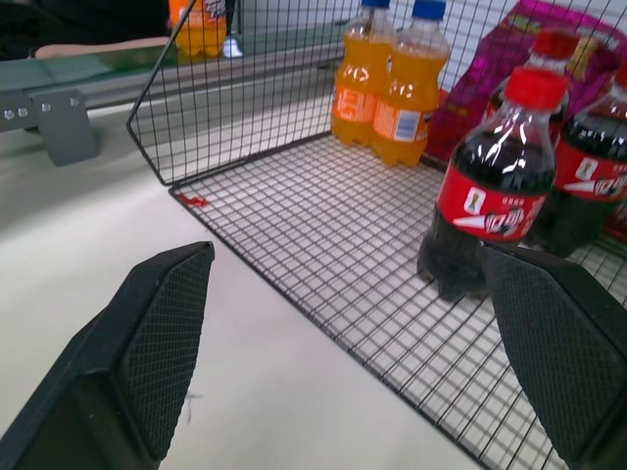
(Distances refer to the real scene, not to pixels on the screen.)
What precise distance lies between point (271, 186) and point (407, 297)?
0.17 m

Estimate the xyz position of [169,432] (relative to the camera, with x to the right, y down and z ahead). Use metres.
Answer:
(-0.027, 0.038, 0.072)

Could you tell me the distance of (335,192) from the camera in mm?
377

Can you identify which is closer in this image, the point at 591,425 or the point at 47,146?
the point at 591,425

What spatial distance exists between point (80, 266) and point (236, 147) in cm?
21.5

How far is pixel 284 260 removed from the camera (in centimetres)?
29.7

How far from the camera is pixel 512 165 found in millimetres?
215

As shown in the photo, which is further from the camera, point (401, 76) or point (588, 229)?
point (401, 76)

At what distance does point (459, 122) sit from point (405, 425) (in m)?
0.34

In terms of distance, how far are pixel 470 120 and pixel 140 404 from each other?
440 mm

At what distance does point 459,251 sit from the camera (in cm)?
25.2

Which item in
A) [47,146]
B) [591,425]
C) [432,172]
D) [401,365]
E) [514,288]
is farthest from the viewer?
[432,172]

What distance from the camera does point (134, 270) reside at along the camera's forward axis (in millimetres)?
77

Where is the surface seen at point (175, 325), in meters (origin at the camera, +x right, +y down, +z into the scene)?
(-0.026, 0.018, 0.076)

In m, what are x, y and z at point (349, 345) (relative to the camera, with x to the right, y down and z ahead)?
(0.025, 0.071, 0.244)

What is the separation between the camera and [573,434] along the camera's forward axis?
66mm

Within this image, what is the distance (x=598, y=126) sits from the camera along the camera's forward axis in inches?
10.54

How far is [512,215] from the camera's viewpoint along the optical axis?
0.23 m

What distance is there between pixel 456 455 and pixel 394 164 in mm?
297

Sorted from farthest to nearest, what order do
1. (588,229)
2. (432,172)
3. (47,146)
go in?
(432,172)
(47,146)
(588,229)

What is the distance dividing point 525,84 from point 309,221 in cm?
19.0

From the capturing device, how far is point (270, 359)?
0.23 metres

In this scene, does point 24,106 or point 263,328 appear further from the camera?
point 24,106
